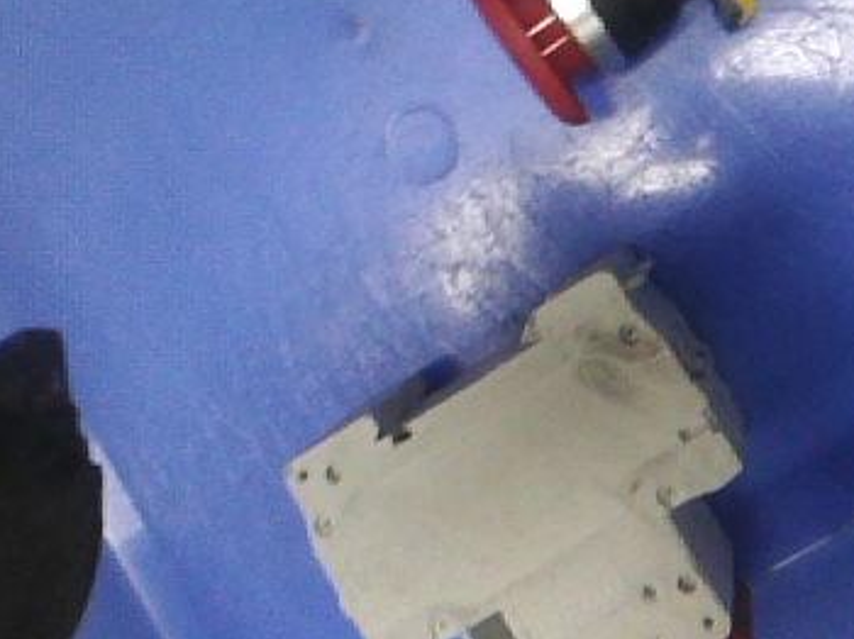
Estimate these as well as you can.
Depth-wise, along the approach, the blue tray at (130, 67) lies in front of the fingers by 15.3cm.
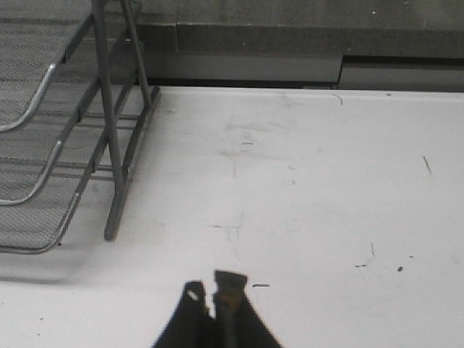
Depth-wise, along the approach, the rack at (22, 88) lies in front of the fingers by 26.4cm.
